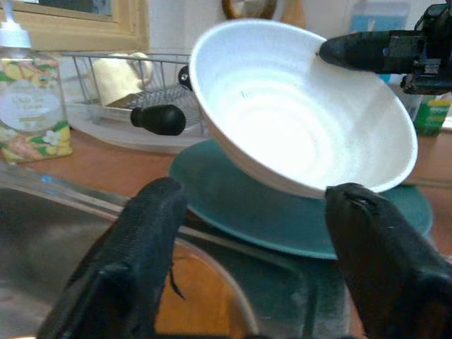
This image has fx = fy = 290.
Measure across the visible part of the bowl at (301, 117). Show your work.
Actual size ~ 15.7 cm
Endpoints: (196, 44), (397, 184)
Size in pixels = sqrt((397 - 196)**2 + (184 - 44)**2) = 245 px
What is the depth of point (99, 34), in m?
0.570
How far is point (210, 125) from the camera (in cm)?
16.2
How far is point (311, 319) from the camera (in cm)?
17.0
